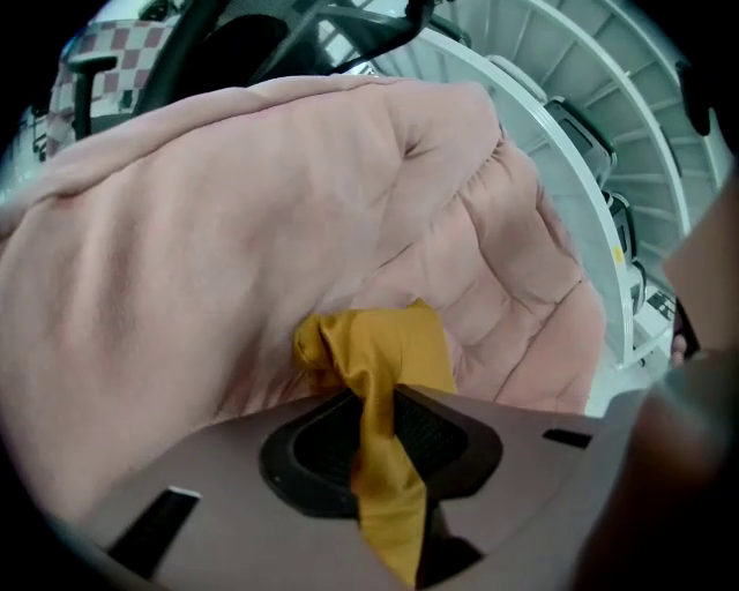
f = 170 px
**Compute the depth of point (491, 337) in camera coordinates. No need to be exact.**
29 cm

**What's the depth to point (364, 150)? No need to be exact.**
9 cm

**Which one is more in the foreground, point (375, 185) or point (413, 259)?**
point (375, 185)

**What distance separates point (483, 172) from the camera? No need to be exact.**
22 cm

